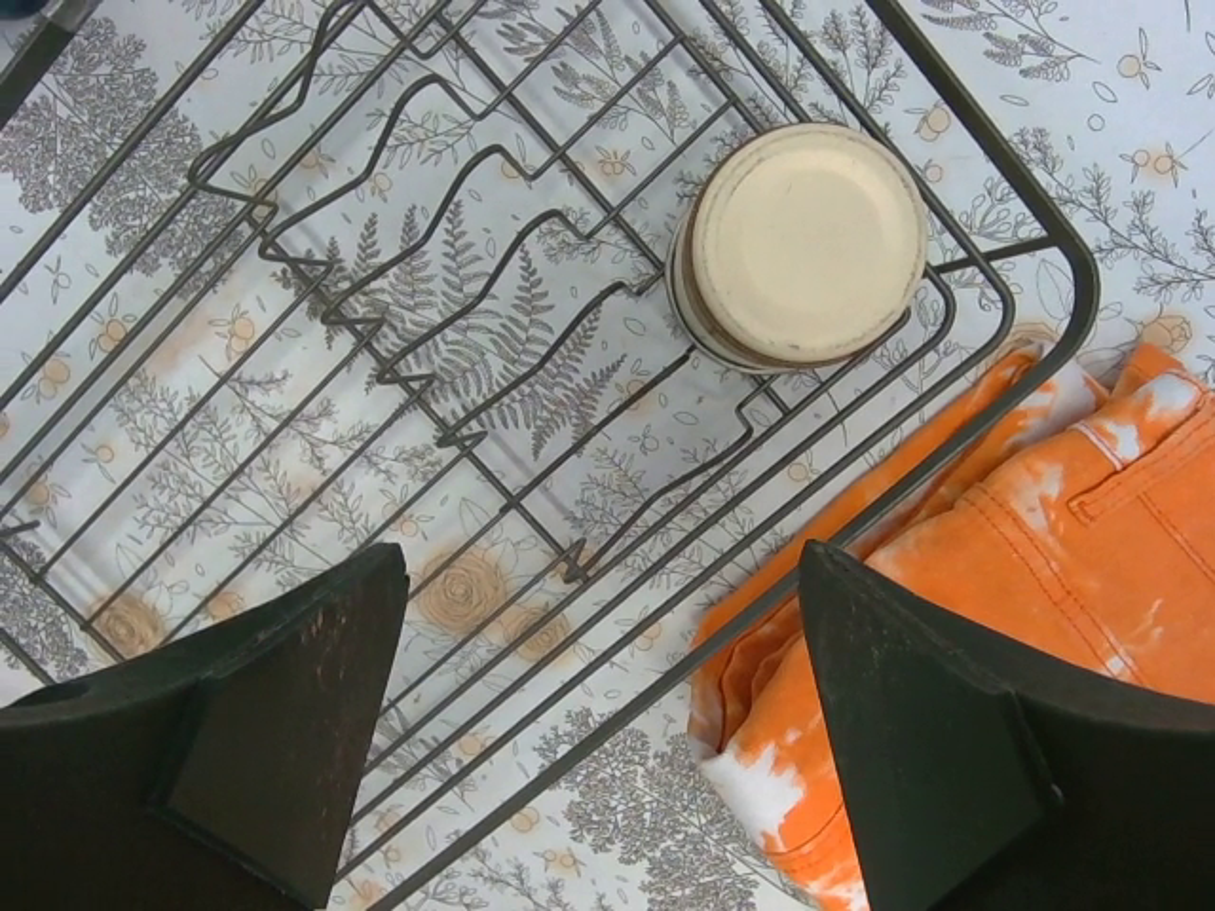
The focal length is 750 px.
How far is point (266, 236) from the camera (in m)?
0.322
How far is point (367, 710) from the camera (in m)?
0.125
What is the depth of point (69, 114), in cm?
32.0
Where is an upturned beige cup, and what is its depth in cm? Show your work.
Position in the image: (807, 243)
Opposite edges: (703, 187), (899, 318)
Size in pixels = √((899 − 703)² + (318 − 187)²) = 236 px
True size ≈ 6.5 cm
Depth = focal length × true size / size in pixels = 750 × 6.5 / 236 = 20.7 cm
